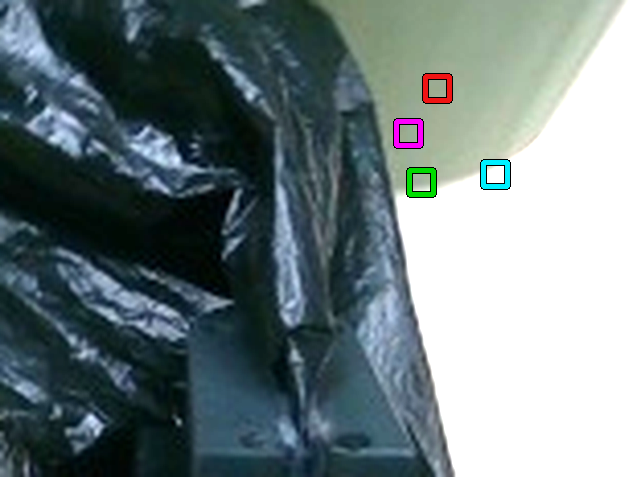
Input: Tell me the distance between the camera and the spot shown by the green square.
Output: 9.3 inches
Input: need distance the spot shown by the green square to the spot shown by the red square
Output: 1.4 inches
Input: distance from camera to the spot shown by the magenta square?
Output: 8.6 inches
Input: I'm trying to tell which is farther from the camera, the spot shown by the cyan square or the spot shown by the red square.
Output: the spot shown by the cyan square
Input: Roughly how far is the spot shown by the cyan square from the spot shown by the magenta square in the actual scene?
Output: 1.5 inches
